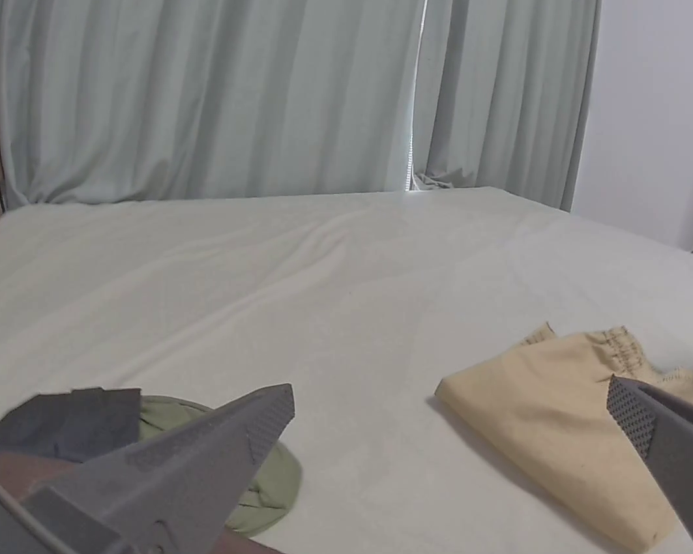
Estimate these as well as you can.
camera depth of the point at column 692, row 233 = 1431 millimetres
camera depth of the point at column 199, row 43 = 879 millimetres
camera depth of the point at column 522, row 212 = 1142 millimetres
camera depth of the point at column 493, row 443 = 282 millimetres
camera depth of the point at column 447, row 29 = 1114 millimetres
